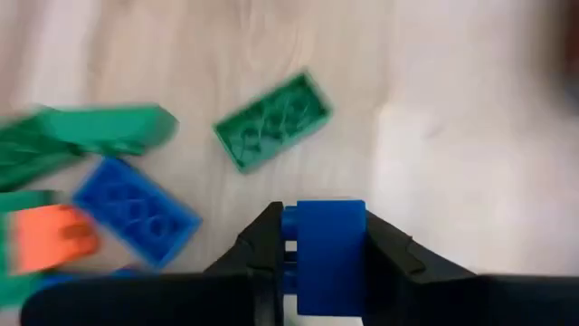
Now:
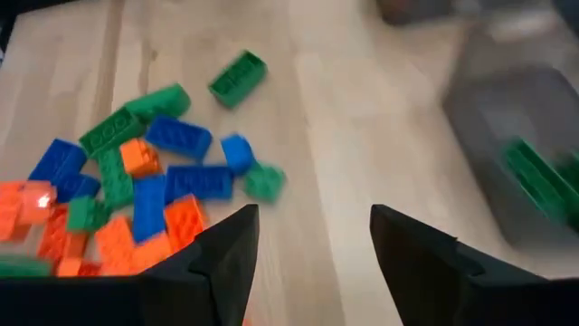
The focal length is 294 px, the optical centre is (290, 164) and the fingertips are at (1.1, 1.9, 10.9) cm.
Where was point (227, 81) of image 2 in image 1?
[252, 123]
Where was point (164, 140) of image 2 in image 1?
[109, 220]
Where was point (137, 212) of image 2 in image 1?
out of view
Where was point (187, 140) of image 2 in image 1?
[153, 227]
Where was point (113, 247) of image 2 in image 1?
out of view
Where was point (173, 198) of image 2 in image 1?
out of view
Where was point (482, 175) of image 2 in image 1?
out of view
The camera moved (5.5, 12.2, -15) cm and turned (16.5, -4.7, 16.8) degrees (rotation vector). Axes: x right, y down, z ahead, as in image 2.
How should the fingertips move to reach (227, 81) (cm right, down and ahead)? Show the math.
In image 1: (252, 123)
Lens distortion: small
Corrected for the turn = (252, 123) rotated by (-16.5, 4.7, -16.8) degrees = (278, 216)
Shift in y = 216 - 81 = 135 px
Pixels from centre = 216 - 164 = 52 px
Depth = (focal length · move down - pixels from centre · move ahead) / shift = (294 · 12.2 - 52 · (-15)) / 135 = (3586.8 - (-780)) / 135 = 4366.8 / 135 = 32.3 cm
Right of the camera = (x - centre x) · depth / focal length = (227 - 290) · 32.3 / 294 = -6.9 cm
Down from the camera = (y - centre y) · depth / focal length = (81 - 164) · 32.3 / 294 = -9.1 cm
From the fingertips = (right, down, depth) - fingertips = (-6.9, -9.1, 32.3) - (1.1, 1.9, 10.9) = (-8.0, -11.0, 21.4) cm
Between the fingers? no
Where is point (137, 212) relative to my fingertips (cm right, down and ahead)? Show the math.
In image 1: out of view, so can't triangulate
Depth by eye ≈ 27.8 cm
Right of the camera = (x - centre x) · depth / focal length = (137 - 290) · 27.8 / 294 = -14.5 cm
Down from the camera = (y - centre y) · depth / focal length = (212 - 164) · 27.8 / 294 = 4.5 cm
From the fingertips = (right, down, depth) - fingertips = (-14.5, 4.5, 27.8) - (1.1, 1.9, 10.9) = (-15.6, 2.6, 16.9) cm
Between the fingers? no
